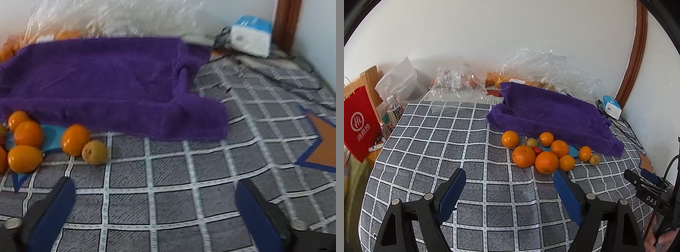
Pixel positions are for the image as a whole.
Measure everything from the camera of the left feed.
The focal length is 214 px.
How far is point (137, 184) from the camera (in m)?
0.199
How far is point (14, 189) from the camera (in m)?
0.186
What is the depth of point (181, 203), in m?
0.184
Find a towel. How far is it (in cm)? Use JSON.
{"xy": [102, 86], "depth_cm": 31.4}
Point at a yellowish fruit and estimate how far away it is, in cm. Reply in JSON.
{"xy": [94, 152], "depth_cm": 20.8}
